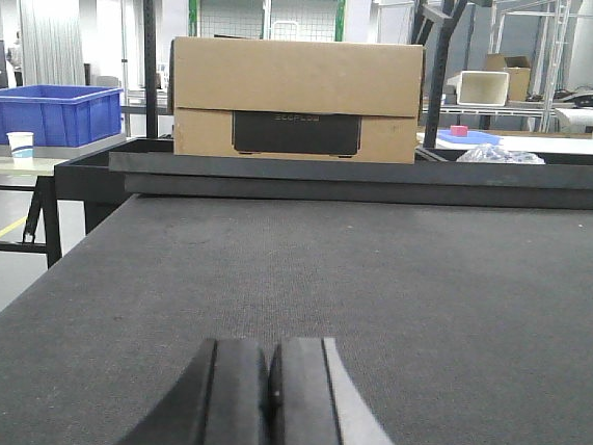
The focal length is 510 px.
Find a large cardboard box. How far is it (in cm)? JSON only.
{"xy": [298, 99], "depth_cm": 93.0}
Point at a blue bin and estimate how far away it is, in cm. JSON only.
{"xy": [46, 114], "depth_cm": 143.4}
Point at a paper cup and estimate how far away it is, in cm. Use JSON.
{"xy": [20, 144], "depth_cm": 137.2}
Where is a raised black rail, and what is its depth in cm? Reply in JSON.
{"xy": [354, 177], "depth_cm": 93.9}
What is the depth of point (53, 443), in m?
0.337
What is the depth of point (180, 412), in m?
0.087
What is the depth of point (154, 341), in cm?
46.0
